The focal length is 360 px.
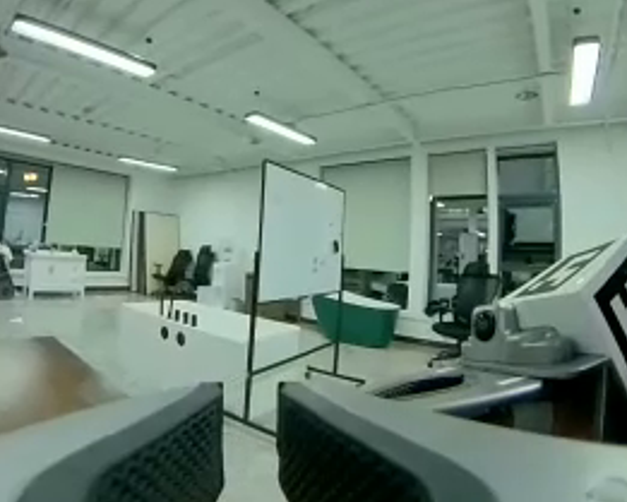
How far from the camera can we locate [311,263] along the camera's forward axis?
2.67 metres

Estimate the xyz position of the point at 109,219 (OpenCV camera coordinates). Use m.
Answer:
(-3.197, -0.453, 5.080)

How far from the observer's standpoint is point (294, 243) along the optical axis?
244.2cm

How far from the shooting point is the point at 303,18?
2379 millimetres

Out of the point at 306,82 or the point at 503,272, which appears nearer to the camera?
the point at 306,82

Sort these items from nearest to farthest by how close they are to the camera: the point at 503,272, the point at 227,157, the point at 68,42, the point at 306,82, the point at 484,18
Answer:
the point at 68,42 < the point at 484,18 < the point at 306,82 < the point at 503,272 < the point at 227,157

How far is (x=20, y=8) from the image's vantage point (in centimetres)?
181.1

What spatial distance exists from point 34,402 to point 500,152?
17.013 ft

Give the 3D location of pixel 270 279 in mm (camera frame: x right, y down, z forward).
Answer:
(-263, 180, 2227)

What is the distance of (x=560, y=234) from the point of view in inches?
158.36

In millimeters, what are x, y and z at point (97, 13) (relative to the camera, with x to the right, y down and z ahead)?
(-1595, -1812, 2069)

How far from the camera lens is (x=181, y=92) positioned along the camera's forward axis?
11.964 ft

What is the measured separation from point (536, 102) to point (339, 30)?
2337 mm

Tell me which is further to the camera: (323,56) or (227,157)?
(227,157)

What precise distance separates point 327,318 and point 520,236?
8.766ft

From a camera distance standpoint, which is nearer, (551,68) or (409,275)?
(551,68)

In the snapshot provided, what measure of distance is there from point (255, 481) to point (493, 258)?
13.013 ft

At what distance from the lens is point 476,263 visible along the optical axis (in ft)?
13.73

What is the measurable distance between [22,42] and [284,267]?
9.960 feet

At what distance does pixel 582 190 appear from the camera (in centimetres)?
387.5

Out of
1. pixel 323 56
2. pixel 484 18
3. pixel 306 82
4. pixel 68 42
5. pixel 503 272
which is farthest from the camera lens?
pixel 503 272

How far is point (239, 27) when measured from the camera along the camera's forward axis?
2463mm

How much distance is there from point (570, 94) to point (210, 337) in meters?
3.56
